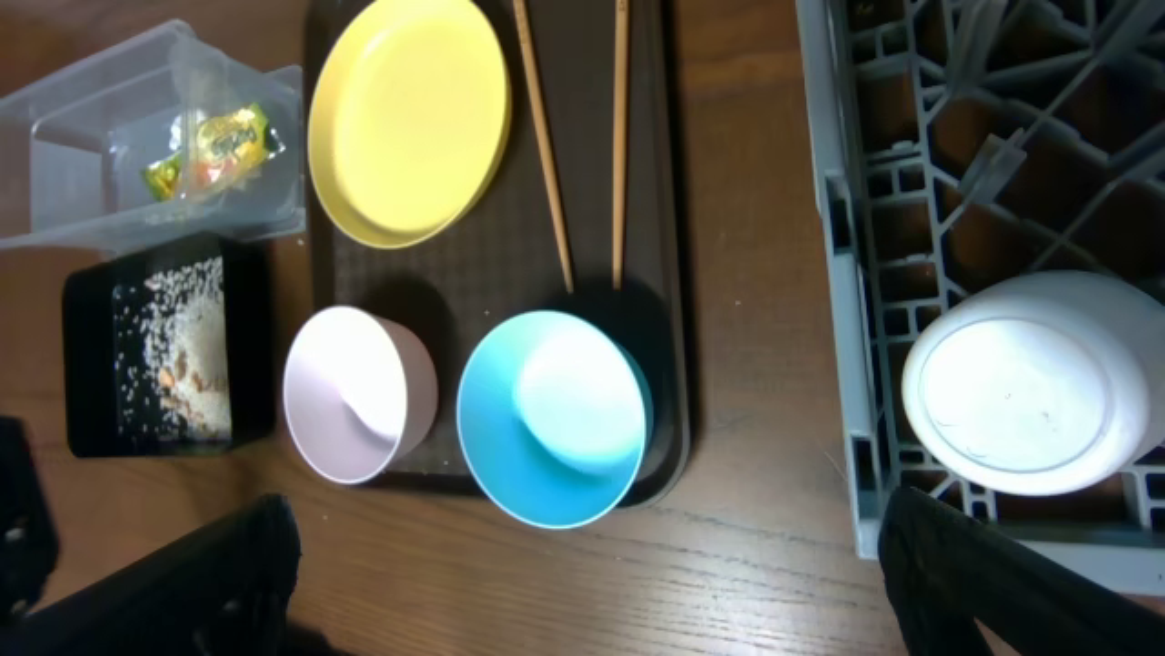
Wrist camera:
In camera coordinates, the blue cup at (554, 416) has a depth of 14.6 inches.
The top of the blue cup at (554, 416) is 1.7 inches above the tabletop.
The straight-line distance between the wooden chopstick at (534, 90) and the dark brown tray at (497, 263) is 4.5 inches.
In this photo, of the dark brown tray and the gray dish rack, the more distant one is the dark brown tray.
